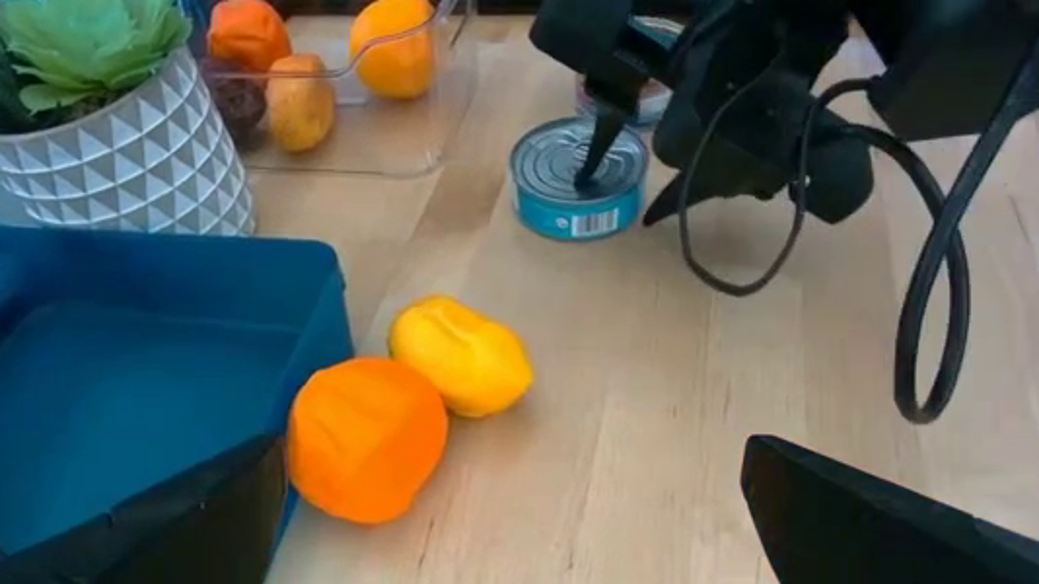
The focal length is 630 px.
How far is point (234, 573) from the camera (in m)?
0.088
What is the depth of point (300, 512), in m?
0.307
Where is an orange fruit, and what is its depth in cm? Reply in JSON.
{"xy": [368, 442], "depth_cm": 27.4}
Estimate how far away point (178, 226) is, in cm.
39.4
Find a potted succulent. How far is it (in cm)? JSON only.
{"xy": [94, 94], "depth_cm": 35.3}
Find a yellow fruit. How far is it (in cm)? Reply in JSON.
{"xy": [464, 357], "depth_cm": 31.3}
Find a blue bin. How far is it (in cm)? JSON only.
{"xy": [55, 405], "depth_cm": 36.4}
